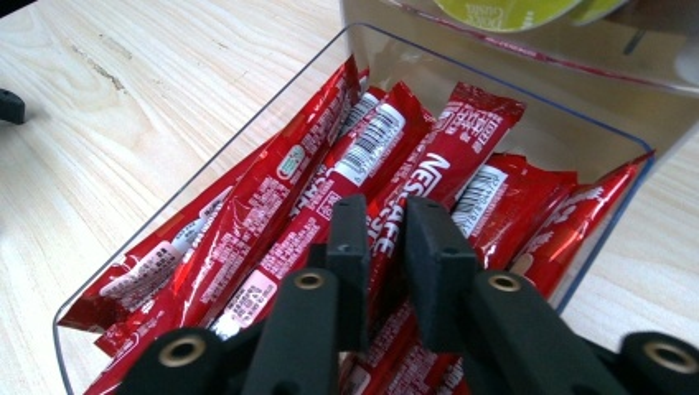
(1) I want to know how far the spot at (159, 99) is from the camera. Reply in plain English.
Solution: The camera is 26 cm from the spot at (159, 99).
(2) Verify: the spot at (272, 297) has smaller depth from the camera than the spot at (688, 173).
Solution: yes
(3) From the camera's point of view, is the spot at (375, 262) more than 4 cm away?
Solution: yes
